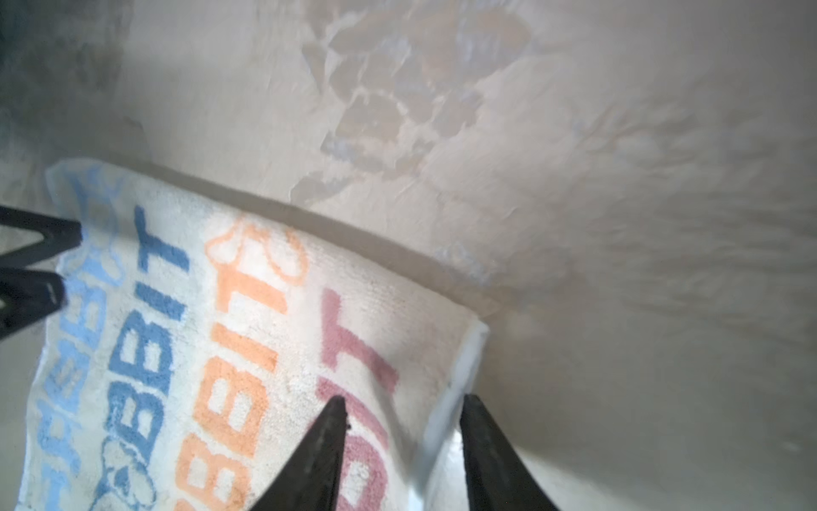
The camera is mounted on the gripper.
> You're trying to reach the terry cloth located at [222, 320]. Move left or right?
Left.
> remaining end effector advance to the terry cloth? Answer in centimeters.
4.9 centimeters.
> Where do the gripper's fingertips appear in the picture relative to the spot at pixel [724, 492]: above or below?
Above.
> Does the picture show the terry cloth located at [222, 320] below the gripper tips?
No.
